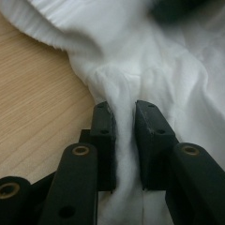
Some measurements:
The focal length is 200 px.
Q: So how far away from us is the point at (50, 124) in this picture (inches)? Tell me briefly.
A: The camera is 4.8 inches from the point at (50, 124).
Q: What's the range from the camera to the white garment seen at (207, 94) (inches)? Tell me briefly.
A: 5.1 inches, roughly.
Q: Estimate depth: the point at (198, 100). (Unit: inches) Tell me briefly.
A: Looks like 5.0 inches.
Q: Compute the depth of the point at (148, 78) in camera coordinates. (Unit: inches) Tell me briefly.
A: The camera is 5.1 inches from the point at (148, 78).
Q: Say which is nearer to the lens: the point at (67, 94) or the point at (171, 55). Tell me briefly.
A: Pretty sure it's the point at (67, 94).
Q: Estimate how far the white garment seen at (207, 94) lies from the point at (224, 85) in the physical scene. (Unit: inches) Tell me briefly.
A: About 1.0 inches.
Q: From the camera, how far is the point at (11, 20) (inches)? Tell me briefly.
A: I'd say 5.7 inches.
